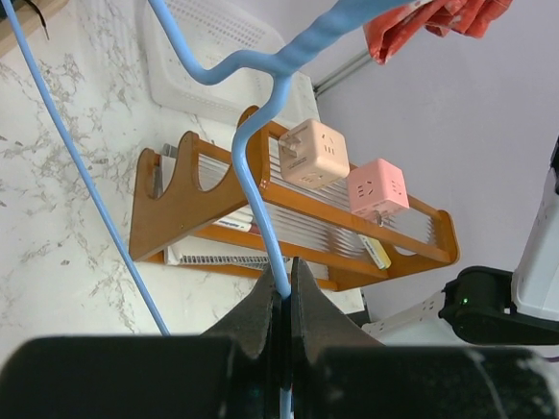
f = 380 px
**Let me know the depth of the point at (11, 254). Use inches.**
18.5 in

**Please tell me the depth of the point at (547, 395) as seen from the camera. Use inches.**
1.2 in

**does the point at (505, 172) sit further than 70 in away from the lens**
No

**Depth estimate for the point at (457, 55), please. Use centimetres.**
91.6 cm

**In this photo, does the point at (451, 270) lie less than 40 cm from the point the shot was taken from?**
No

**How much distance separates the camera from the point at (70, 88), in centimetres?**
59.8 cm

